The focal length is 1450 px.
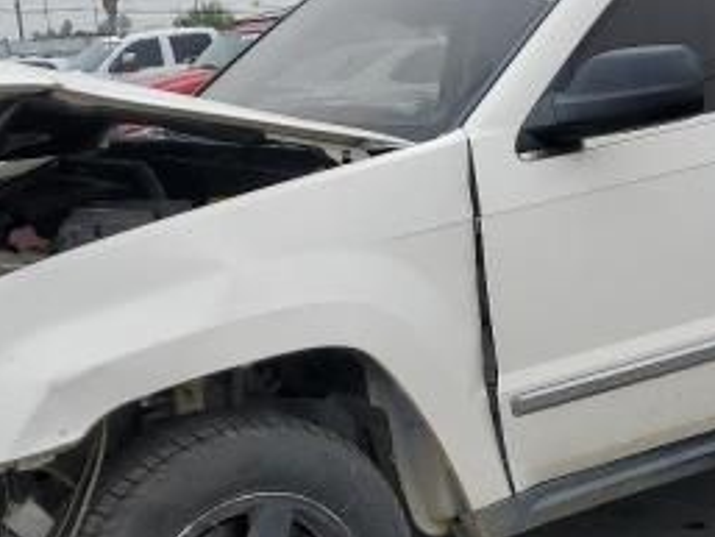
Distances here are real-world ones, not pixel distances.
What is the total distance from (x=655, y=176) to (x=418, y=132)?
60 cm

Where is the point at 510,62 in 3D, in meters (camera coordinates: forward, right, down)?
(3.58, 0.38, -0.50)

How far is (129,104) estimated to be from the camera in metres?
3.09

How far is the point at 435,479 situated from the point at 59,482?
88 cm

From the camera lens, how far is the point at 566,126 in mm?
3412

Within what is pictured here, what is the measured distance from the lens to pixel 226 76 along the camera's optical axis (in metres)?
4.77

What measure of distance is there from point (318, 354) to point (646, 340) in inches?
33.6

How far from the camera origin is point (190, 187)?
3.76 metres

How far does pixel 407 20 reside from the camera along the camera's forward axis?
4.19 m

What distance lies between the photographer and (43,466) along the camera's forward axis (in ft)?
9.87

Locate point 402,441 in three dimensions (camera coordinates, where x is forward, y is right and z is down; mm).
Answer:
(3499, 108, 417)

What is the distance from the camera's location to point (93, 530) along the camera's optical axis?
3.02 meters

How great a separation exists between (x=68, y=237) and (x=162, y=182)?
17.6 inches

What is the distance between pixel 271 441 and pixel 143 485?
11.8 inches

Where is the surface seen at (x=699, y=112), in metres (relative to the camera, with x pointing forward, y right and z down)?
(3.69, 0.87, -0.40)

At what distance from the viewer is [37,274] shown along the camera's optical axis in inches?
118

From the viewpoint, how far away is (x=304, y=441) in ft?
10.6

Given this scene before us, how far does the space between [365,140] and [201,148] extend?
529 mm
